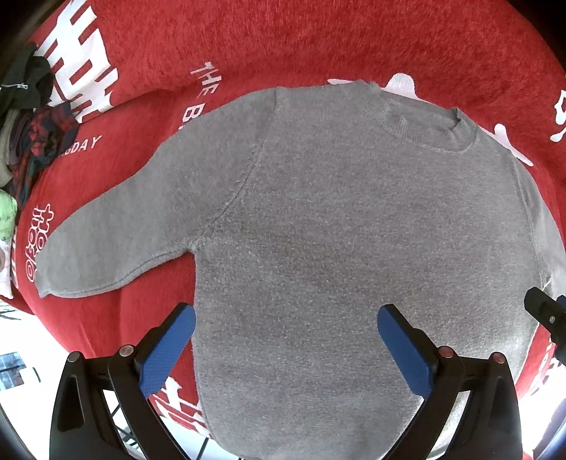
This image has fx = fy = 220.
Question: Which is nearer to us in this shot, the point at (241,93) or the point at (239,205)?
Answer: the point at (239,205)

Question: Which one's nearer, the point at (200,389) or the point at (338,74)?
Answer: the point at (200,389)

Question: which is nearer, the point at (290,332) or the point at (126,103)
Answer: the point at (290,332)

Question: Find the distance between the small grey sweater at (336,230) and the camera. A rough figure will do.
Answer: 16 cm

